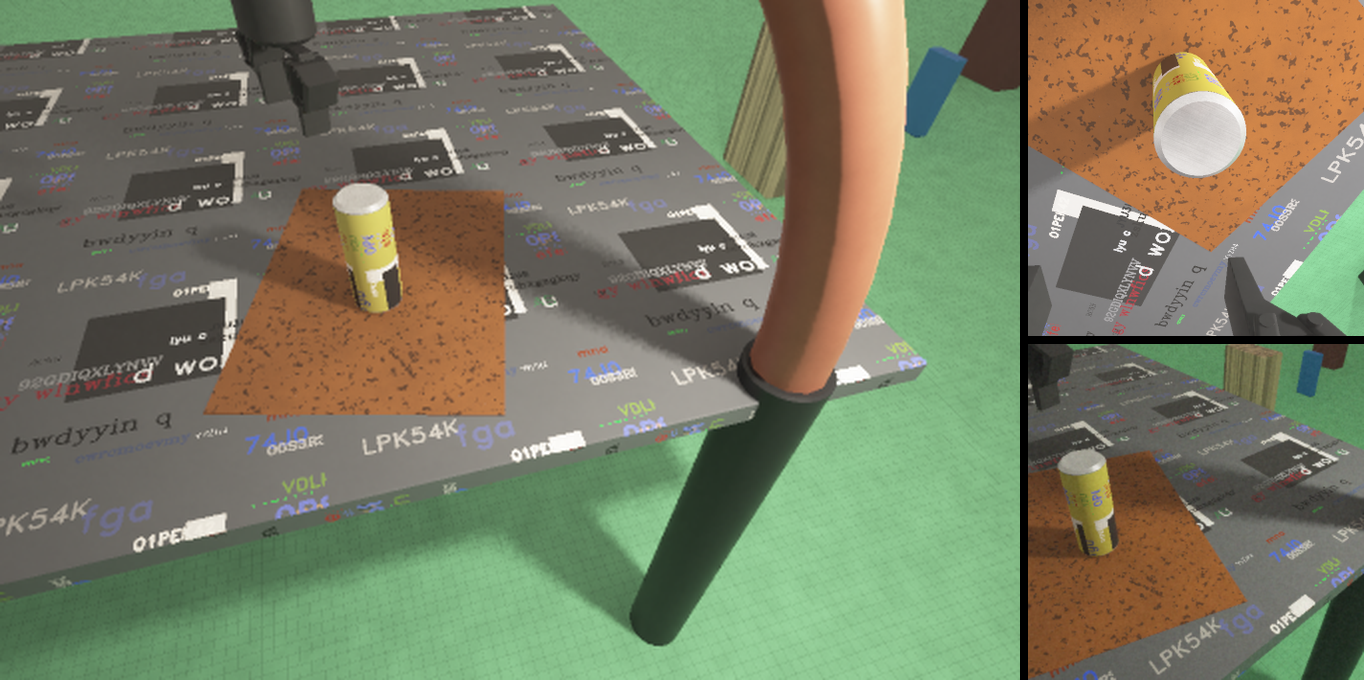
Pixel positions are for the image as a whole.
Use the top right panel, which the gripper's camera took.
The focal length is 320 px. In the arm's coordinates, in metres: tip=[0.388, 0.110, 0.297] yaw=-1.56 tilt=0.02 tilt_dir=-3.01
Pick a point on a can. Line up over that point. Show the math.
Can: at (1194, 119)
Where the gripper would land: (1145, 114)
Offset right in the picture ≈ 0.031 m
Offset up in the picture ≈ 0.042 m
Picture right, in the arm's axes = (cos(yaw), sin(yaw)) = (cos(-1.56), sin(-1.56)) = (0.011, -1.000)
Picture up, in the arm's axes = (-sin(yaw), cos(yaw)) = (1.000, 0.011)
Move = offset right × picture right + offset up × picture up = 0.031 × (0.011, -1.000) + 0.042 × (1.000, 0.011) = (0.042, -0.031) m
New position = tip + move = (0.388, 0.110) + (0.042, -0.031) = (0.430, 0.079) m
Length of the move = √(0.042² + (-0.031)²) = 0.052 m
Already lined up (within 0.02 m)? 0.052 ≥ 0.02, so no
